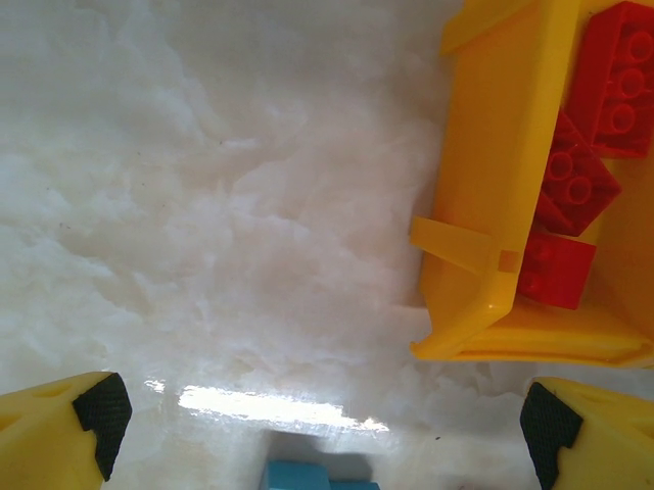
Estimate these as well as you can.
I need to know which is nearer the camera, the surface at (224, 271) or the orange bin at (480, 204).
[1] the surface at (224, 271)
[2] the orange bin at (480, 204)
[2]
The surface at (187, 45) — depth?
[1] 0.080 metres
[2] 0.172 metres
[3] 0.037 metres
[2]
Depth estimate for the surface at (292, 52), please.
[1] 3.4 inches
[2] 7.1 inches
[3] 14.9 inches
[2]
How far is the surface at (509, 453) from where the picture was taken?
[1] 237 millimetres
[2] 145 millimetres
[1]
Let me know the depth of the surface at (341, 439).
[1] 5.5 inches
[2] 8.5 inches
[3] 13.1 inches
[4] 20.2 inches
[2]
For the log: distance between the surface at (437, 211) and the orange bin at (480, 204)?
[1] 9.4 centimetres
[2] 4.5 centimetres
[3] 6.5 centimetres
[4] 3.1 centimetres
[2]
